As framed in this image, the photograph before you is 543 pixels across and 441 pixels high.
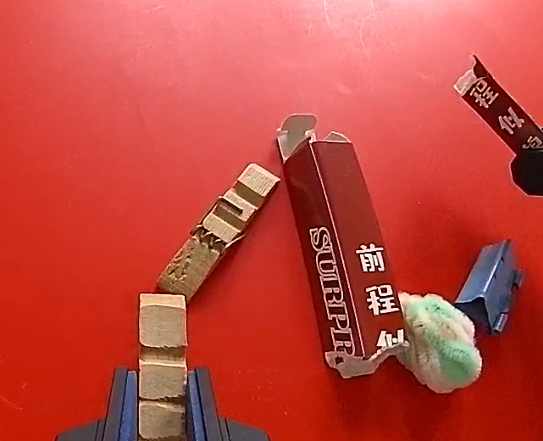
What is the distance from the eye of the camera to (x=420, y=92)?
236 mm

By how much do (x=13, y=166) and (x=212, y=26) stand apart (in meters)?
0.110

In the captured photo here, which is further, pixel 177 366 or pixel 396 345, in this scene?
pixel 396 345

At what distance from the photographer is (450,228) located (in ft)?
0.655

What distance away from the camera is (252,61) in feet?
0.713

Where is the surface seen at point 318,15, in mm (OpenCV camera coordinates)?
(27, -101, 246)

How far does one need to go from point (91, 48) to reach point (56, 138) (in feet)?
0.164

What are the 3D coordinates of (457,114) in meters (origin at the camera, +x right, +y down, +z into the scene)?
(0.091, -0.051, 0.236)

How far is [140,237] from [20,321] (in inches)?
1.85

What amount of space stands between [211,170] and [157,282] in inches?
1.90

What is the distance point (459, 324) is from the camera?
0.159 meters

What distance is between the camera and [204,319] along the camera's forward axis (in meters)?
0.157

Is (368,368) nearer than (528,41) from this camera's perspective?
Yes

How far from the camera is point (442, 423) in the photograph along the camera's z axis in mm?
160

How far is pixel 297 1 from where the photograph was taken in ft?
0.815

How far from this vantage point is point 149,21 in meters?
0.216

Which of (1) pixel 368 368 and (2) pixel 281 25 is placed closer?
(1) pixel 368 368

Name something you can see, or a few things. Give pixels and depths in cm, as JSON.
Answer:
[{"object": "red desk", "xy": [70, 23], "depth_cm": 20.6}, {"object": "green-and-white fluffy wad", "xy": [443, 349], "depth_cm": 15.2}, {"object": "notched wooden strip", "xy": [161, 370], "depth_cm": 11.9}]
